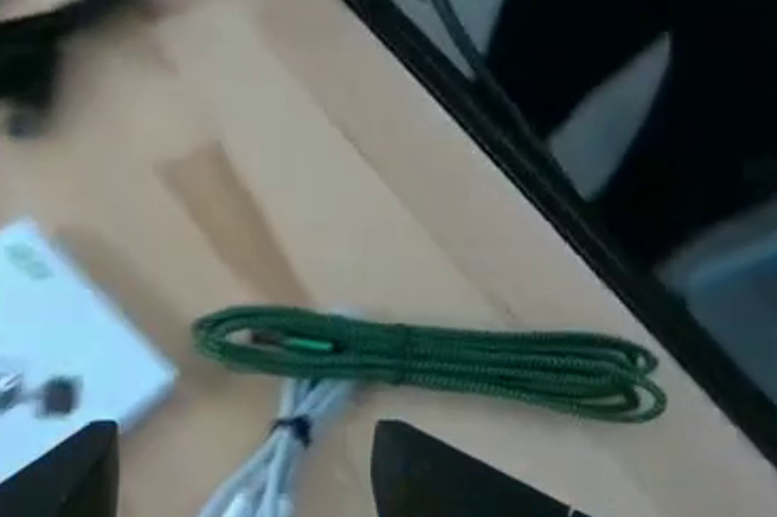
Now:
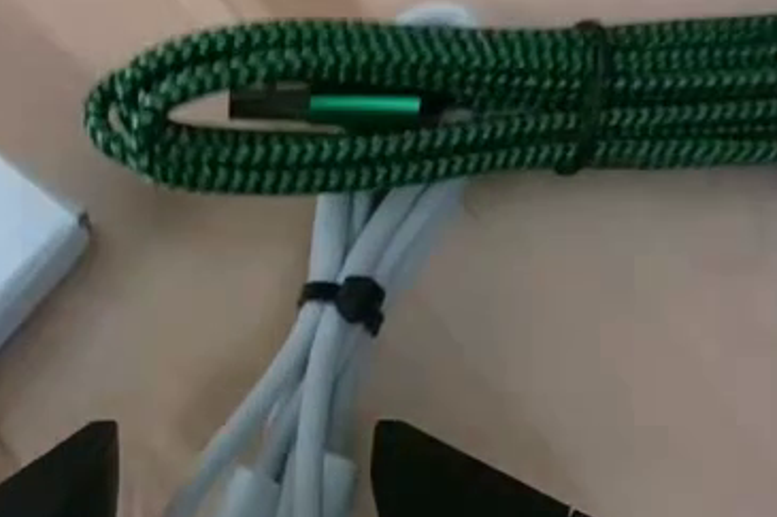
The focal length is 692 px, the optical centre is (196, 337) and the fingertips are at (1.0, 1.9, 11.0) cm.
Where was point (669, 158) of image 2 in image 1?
[438, 384]
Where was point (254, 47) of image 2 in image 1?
[264, 314]
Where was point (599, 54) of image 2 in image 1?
[406, 336]
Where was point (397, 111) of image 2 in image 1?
[322, 347]
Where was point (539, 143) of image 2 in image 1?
[381, 369]
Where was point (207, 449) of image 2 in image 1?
[221, 487]
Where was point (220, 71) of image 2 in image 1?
[249, 321]
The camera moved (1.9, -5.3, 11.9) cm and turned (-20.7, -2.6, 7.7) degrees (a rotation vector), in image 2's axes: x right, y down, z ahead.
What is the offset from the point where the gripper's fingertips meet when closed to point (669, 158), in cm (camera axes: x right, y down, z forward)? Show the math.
Same point in image 1: (438, 384)
Lens distortion: small
With the camera's turn undone = (438, 384) rotated by (20.7, 2.6, -7.7) degrees = (474, 89)
Disparity in x = 474 − 669 = -195 px
Pixels from centre = 474 − 196 = 278 px
Depth = (focal length × move right − pixels from centre × move ahead) / disparity = (692 × 1.9 − 278 × 11.9) / (-195) = (1314.8 − 3308.2) / (-195) = -1993.4 / (-195) = 10.2 cm
Right of the camera = (x − centre x) × depth / focal length = (669 − 196) × 10.2 / 692 = 7.0 cm
Down from the camera = (y − centre y) × depth / focal length = (158 − 337) × 10.2 / 692 = -2.6 cm
Offset = (right, down, depth) − fingertips = (7.0, -2.6, 10.2) − (1.0, 1.9, 11.0) = (6.0, -4.5, -0.8) cm
Would the fingertips close on that exact spot? no
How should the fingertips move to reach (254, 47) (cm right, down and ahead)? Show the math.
Same point in image 1: (264, 314)
Lens distortion: small, but there's too little parallax to triangulate reliably
Estimated depth ≈ 10.0 cm
Right of the camera = (x − centre x) × depth / focal length = (254 − 196) × 10.0 / 692 = 0.8 cm
Down from the camera = (y − centre y) × depth / focal length = (47 − 337) × 10.0 / 692 = -4.2 cm
Offset = (right, down, depth) − fingertips = (0.8, -4.2, 10.0) − (1.0, 1.9, 11.0) = (-0.2, -6.1, -1.0) cm
Would the fingertips close on that exact spot? no
